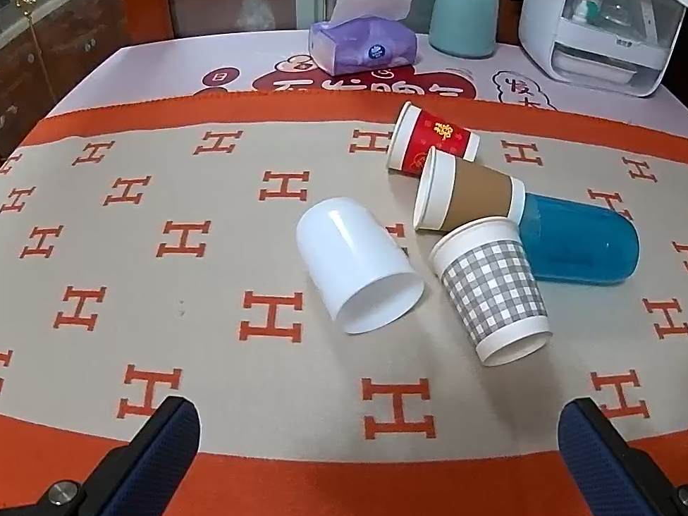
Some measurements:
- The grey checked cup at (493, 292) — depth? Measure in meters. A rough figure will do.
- Around 0.27 m.
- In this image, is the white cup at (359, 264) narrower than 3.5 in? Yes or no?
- Yes.
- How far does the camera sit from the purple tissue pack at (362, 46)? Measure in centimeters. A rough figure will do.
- Around 54 cm.
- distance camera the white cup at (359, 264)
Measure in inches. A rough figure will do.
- Around 11 in.
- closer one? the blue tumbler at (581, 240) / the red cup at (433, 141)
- The blue tumbler.
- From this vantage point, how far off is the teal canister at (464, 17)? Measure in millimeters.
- Around 575 mm.
